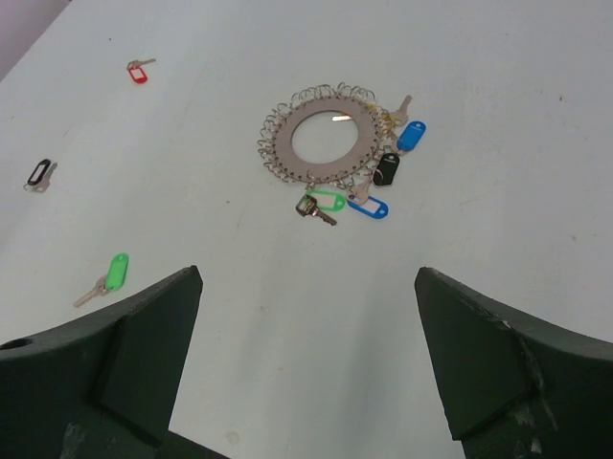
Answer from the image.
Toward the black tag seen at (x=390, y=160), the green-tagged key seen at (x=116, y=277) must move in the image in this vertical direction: up.
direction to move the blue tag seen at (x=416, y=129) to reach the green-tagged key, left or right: left
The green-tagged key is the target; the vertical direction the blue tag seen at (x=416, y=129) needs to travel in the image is down.
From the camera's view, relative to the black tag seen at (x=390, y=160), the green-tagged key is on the left.
